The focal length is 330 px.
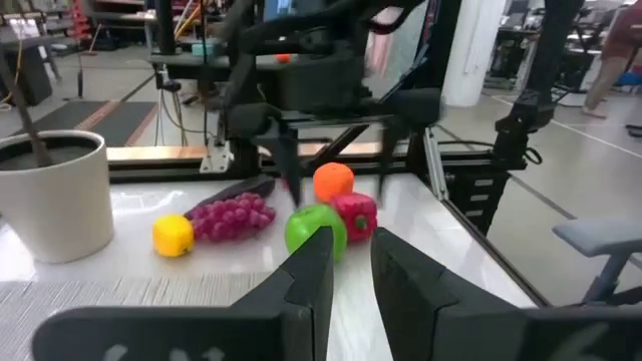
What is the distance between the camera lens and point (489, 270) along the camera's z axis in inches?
17.56

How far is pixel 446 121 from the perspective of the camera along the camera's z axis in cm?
357.6

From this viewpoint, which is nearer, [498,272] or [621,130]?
[498,272]

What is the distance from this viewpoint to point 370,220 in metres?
0.470

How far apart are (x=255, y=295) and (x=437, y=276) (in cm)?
3.9

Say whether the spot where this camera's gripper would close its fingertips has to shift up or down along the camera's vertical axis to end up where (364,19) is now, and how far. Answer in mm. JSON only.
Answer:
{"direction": "up", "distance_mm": 146}

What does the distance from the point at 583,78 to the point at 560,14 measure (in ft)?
15.098

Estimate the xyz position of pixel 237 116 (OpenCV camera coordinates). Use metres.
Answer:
(-0.075, -0.058, 0.282)

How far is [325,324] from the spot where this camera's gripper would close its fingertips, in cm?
3.8

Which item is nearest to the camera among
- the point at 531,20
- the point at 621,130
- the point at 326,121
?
the point at 326,121

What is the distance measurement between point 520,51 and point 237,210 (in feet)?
17.917

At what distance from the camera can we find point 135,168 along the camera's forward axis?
24.16 inches

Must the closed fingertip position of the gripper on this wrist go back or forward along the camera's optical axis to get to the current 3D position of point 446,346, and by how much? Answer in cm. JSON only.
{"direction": "back", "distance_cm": 5.6}

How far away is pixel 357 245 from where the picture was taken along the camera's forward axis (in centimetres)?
47.6

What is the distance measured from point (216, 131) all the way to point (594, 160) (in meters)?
3.499

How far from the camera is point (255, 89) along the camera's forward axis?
28.3 cm

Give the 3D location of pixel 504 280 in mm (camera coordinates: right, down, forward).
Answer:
(240, 129, 430)

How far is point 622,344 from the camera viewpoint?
0.036m

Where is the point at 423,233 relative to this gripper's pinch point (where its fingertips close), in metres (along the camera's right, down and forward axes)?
(0.147, 0.059, 0.402)

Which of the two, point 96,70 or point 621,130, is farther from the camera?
point 96,70

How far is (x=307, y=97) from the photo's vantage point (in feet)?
0.800

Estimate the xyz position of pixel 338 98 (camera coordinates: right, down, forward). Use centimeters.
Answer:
(1.1, -6.3, 24.0)

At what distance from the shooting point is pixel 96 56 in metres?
5.155

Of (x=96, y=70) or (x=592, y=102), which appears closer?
(x=592, y=102)

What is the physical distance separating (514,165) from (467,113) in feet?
11.535

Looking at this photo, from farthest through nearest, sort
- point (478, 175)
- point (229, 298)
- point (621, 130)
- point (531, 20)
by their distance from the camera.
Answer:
point (531, 20) > point (621, 130) > point (478, 175) > point (229, 298)

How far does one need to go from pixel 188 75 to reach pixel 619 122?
510.9cm
